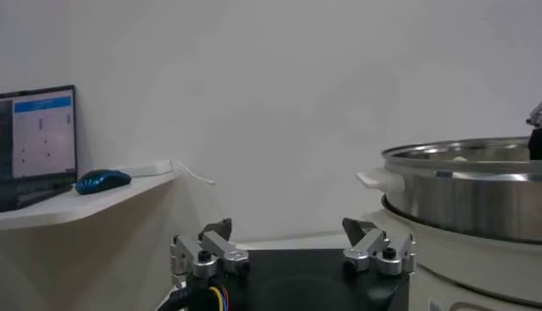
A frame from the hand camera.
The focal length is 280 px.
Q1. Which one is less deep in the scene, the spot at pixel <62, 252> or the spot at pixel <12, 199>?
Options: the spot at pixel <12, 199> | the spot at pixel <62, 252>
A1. the spot at pixel <12, 199>

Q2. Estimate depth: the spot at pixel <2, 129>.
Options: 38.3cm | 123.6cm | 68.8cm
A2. 68.8cm

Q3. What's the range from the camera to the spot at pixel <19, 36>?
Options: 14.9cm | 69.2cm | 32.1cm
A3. 69.2cm

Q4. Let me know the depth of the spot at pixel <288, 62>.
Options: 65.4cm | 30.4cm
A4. 65.4cm

